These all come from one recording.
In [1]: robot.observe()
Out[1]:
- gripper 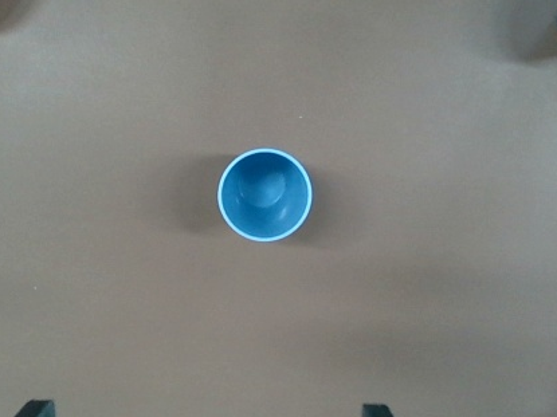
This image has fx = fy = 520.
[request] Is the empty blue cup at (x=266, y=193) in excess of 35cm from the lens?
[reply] Yes
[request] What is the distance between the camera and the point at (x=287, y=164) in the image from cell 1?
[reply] It's roughly 51.1cm from the lens.
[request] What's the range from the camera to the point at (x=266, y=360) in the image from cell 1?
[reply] 57.3cm, roughly.
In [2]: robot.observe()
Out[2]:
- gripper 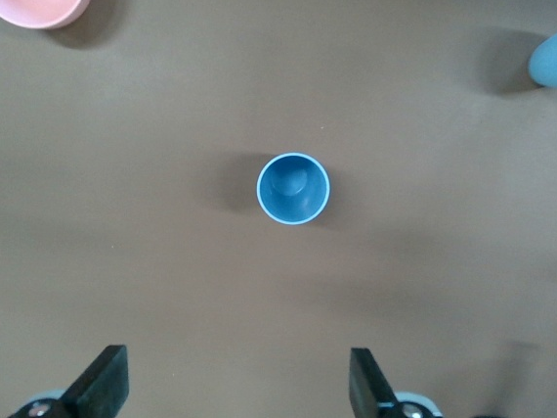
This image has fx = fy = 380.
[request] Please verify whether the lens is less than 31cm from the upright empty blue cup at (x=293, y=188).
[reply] No
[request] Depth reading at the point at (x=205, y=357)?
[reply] I'd estimate 57.3cm.
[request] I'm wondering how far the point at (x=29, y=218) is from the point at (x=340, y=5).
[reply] About 50.7cm.
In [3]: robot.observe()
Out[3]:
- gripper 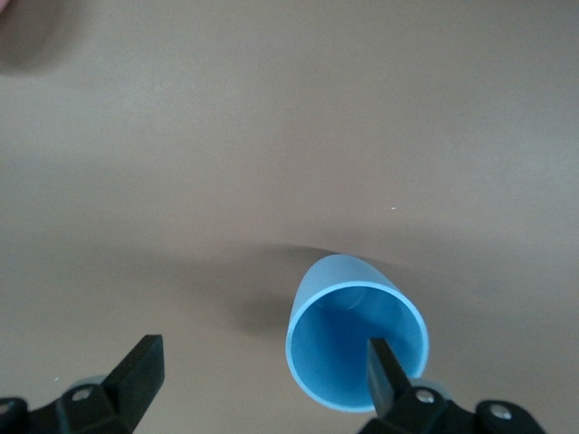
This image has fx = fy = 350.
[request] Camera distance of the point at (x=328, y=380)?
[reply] Depth: 21.8cm.
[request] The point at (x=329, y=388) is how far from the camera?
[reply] The point at (x=329, y=388) sits about 21.2cm away.
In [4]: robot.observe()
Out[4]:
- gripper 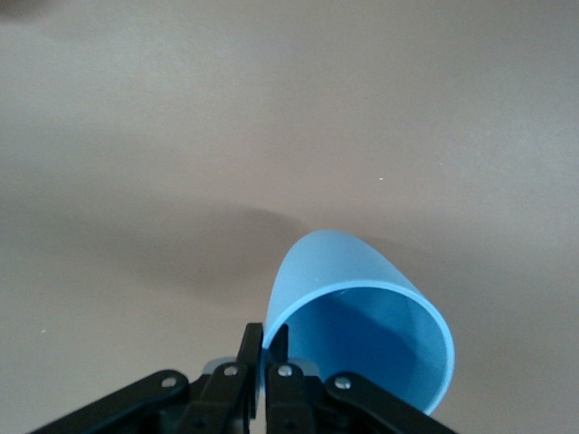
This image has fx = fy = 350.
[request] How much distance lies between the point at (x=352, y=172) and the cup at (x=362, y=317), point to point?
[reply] My estimate is 11.7cm.
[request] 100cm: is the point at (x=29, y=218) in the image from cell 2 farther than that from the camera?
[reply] No
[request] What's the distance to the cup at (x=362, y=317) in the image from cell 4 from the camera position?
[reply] Depth: 21.7cm.
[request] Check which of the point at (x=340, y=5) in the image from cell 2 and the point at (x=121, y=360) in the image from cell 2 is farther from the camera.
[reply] The point at (x=340, y=5) in the image from cell 2 lies farther out.
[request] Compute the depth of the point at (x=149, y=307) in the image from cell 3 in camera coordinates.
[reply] Somewhere near 30.2cm.
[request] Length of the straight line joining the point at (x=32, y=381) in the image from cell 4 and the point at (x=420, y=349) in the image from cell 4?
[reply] Close to 37.2cm.
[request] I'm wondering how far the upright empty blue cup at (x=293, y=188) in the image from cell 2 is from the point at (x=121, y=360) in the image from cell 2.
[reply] roughly 39.3cm
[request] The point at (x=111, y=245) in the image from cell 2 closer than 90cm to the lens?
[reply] Yes
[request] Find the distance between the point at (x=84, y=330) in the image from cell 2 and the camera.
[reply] Looks like 56.1cm.
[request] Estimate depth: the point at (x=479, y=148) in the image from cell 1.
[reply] The point at (x=479, y=148) in the image from cell 1 sits about 54.9cm away.
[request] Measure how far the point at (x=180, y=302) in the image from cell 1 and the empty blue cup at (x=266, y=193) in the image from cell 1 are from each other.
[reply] It's about 15.1cm.
